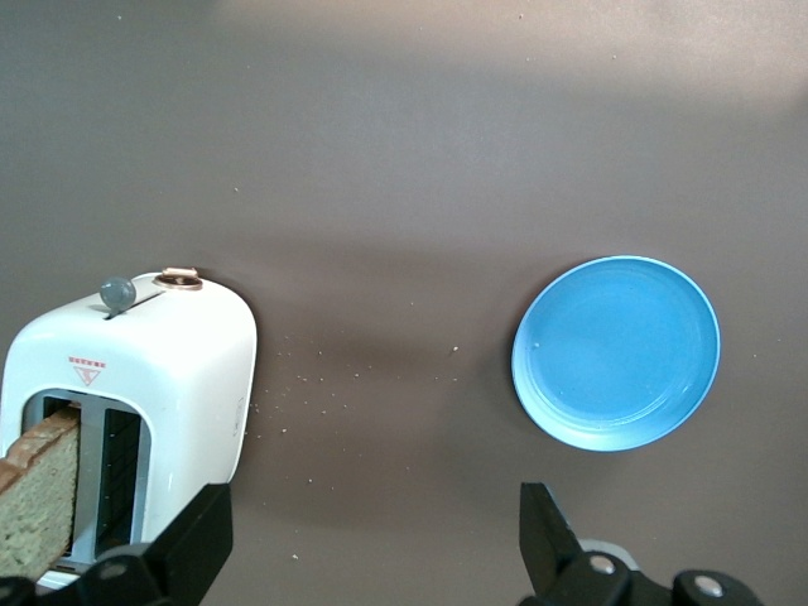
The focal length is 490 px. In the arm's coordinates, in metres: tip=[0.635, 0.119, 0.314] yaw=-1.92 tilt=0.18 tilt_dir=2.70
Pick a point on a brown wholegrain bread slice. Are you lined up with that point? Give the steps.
Brown wholegrain bread slice: at (41, 463)
Spot straight below the gripper: (403, 283)
Offset right in the picture ≈ -0.228 m
Offset up in the picture ≈ -0.070 m
Picture right, in the arm's axes = (cos(yaw), sin(yaw)) = (cos(-1.92), sin(-1.92)) = (-0.342, -0.940)
Picture up, in the arm's axes = (-sin(yaw), cos(yaw)) = (0.940, -0.342)
Move = offset right × picture right + offset up × picture up = -0.228 × (-0.342, -0.940) + (-0.070) × (0.940, -0.342) = (0.012, 0.238) m
New position = tip + move = (0.635, 0.119) + (0.012, 0.238) = (0.647, 0.357) m
Length of the move = √(0.012² + 0.238²) = 0.238 m
Lined up (within 0.02 m)? 0.238 ≥ 0.02, so no
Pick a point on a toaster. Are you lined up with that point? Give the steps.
Toaster: at (155, 366)
Spot straight below the gripper: (403, 283)
Offset right in the picture ≈ -0.161 m
Offset up in the picture ≈ -0.017 m
Picture right, in the arm's axes = (cos(yaw), sin(yaw)) = (cos(-1.92), sin(-1.92)) = (-0.342, -0.940)
Picture up, in the arm's axes = (-sin(yaw), cos(yaw)) = (0.940, -0.342)
Move = offset right × picture right + offset up × picture up = -0.161 × (-0.342, -0.940) + (-0.017) × (0.940, -0.342) = (0.039, 0.157) m
New position = tip + move = (0.635, 0.119) + (0.039, 0.157) = (0.674, 0.276) m
Length of the move = √(0.039² + 0.157²) = 0.162 m
Lined up (within 0.02 m)? 0.162 ≥ 0.02, so no
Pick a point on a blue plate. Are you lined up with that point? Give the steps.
Blue plate: at (619, 341)
Spot straight below the gripper: (403, 283)
Offset right in the picture ≈ 0.212 m
Offset up in the picture ≈ -0.060 m
Picture right, in the arm's axes = (cos(yaw), sin(yaw)) = (cos(-1.92), sin(-1.92)) = (-0.342, -0.940)
Picture up, in the arm's axes = (-sin(yaw), cos(yaw)) = (0.940, -0.342)
Move = offset right × picture right + offset up × picture up = 0.212 × (-0.342, -0.940) + (-0.060) × (0.940, -0.342) = (-0.129, -0.179) m
New position = tip + move = (0.635, 0.119) + (-0.129, -0.179) = (0.506, -0.060) m
Length of the move = √((-0.129)² + (-0.179)²) = 0.221 m
Lined up (within 0.02 m)? 0.221 ≥ 0.02, so no
